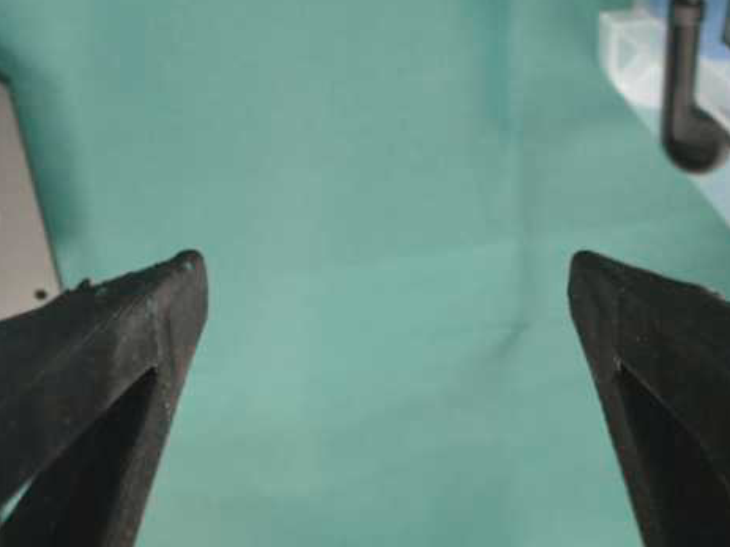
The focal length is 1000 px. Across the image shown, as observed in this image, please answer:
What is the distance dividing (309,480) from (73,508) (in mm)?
341

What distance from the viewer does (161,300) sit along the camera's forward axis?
0.464ft

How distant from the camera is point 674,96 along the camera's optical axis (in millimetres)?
281

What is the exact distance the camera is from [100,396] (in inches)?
4.78

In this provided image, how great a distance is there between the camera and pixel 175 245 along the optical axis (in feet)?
1.294

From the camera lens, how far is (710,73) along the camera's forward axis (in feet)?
0.929

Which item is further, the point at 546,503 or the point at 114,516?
the point at 546,503

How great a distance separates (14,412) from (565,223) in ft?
1.097

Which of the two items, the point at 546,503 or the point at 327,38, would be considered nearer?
the point at 327,38

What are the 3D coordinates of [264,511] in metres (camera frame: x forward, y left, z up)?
(0.473, 0.047, -0.111)

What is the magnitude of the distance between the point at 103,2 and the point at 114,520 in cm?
25.3

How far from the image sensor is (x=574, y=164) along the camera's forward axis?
15.66 inches

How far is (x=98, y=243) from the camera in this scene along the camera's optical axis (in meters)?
0.390

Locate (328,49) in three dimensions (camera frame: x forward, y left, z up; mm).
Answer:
(361, 13, 81)

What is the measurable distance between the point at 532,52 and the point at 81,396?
0.289m

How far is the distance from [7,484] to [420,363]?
0.346 metres

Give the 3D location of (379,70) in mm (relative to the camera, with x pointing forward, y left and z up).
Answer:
(367, -5, 75)

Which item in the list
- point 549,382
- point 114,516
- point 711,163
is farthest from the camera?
point 549,382

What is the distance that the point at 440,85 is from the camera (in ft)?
1.225

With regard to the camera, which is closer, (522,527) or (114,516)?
(114,516)

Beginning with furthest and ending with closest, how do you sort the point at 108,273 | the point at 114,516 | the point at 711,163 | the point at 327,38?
the point at 108,273 > the point at 327,38 > the point at 711,163 > the point at 114,516

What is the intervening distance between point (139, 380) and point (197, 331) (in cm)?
1.8

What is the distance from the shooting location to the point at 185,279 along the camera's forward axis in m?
0.152
